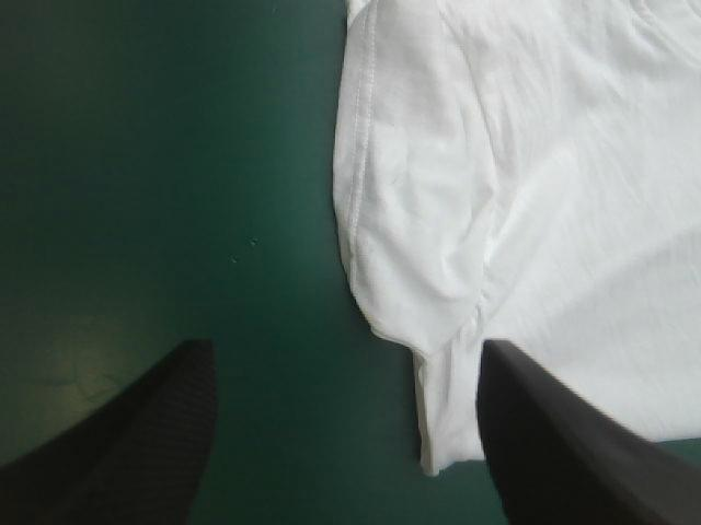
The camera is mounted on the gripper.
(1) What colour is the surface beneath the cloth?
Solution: The surface is dark green.
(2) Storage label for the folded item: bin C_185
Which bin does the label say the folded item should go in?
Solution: The label says it should go in bin C_185.
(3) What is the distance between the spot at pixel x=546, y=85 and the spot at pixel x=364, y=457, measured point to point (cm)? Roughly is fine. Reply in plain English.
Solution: Around 22 cm, point to point.
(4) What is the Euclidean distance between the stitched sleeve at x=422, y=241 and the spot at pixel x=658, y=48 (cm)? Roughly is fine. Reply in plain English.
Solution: Estimated: 18 cm.
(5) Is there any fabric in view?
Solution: Yes, a piece of fabric is lying on the surface.
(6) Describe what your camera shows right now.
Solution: A white garment with a stitched seam lies on a dark green surface, with two dark gripper fingers at the bottom of the view.
